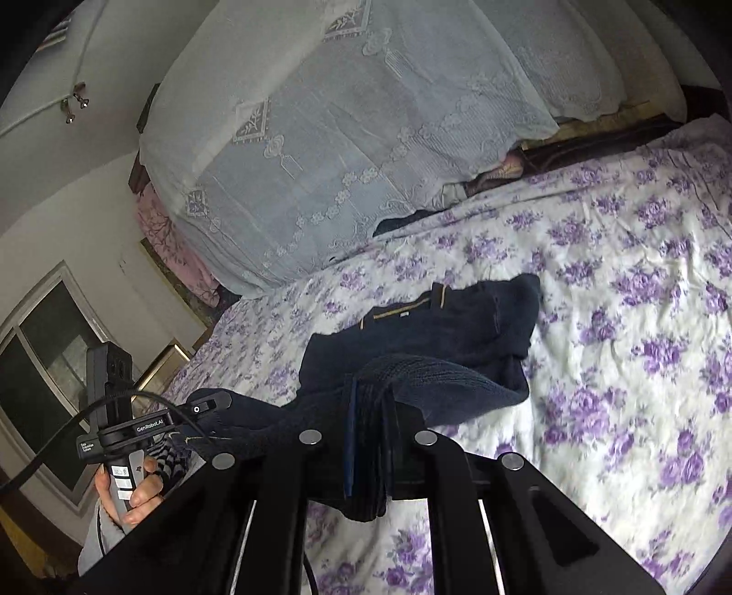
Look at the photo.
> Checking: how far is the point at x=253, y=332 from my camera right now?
89.9 cm.
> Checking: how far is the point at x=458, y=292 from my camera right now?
38.8 cm.
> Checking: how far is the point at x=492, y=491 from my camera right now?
6.3 cm.
